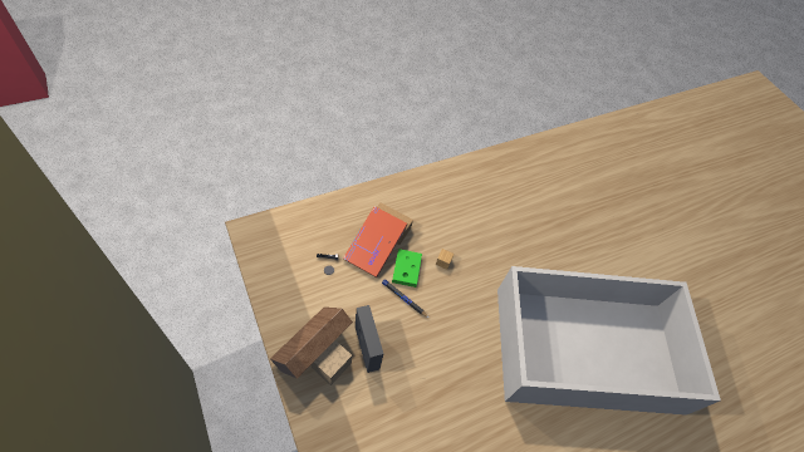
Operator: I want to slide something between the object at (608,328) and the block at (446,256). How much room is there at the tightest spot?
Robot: 10cm.
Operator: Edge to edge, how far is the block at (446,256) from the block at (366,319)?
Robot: 18cm.
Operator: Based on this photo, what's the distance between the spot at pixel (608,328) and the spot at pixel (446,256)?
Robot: 33cm.
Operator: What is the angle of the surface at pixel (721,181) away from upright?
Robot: 90 deg.
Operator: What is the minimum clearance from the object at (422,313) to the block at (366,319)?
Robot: 8cm.
